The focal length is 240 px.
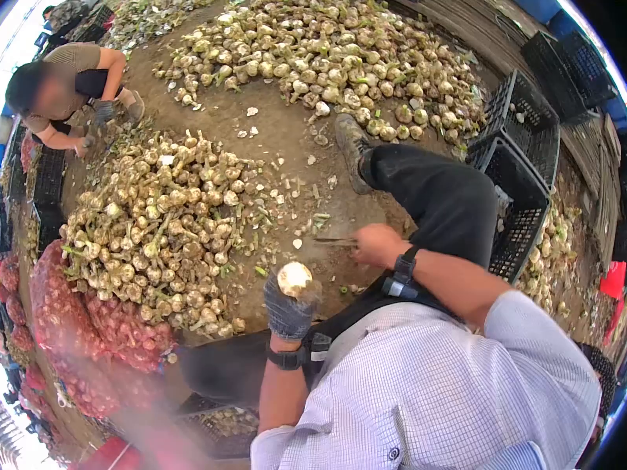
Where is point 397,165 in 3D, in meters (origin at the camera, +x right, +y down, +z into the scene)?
(0.207, -0.168, 0.543)

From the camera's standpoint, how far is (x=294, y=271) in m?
0.32

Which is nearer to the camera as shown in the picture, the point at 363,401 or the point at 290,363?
the point at 363,401

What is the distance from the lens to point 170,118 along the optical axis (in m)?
0.79

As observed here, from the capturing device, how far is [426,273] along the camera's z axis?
38.0cm

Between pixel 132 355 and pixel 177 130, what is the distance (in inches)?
34.15

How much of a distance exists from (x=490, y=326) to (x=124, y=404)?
1.23 metres

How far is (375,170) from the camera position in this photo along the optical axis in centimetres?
61.9

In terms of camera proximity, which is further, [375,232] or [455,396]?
[375,232]

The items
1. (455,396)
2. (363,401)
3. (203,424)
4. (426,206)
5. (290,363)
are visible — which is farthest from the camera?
(203,424)

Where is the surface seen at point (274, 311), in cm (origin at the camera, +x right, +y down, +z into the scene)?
(-5.4, 10.9, 33.1)

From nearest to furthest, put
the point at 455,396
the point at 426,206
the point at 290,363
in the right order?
the point at 455,396
the point at 290,363
the point at 426,206

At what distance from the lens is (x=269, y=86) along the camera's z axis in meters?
0.74

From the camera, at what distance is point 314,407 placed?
0.27m

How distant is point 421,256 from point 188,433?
1089 millimetres

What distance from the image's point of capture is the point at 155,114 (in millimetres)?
780

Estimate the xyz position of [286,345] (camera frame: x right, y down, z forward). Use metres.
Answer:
(-0.038, 0.166, 0.334)

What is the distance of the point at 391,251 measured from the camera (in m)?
0.42

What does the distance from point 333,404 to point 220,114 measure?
92.4 cm

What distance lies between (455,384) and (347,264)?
58.6 cm

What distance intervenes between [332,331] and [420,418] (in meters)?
0.27

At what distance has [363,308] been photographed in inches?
17.82
